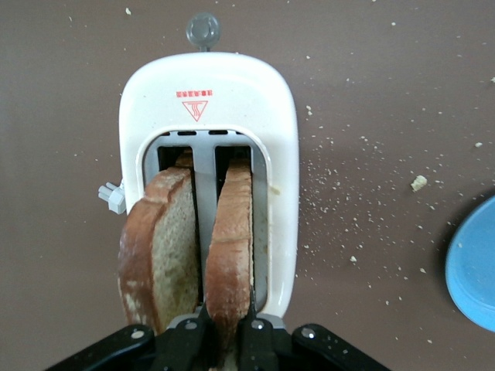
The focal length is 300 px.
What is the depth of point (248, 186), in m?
0.18
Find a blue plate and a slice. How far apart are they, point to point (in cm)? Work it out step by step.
Blue plate: at (469, 267), depth ≈ 36.6 cm
Slice: at (229, 262), depth ≈ 12.1 cm
Difference across the image ≈ 28.7 cm
Depth difference = 36.6 − 12.1 = 24.5 cm
Distance = √(difference across the image² + depth difference²) = √(28.7² + 24.5²) = 37.7 cm
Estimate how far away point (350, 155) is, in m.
0.35
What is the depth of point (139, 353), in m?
0.10
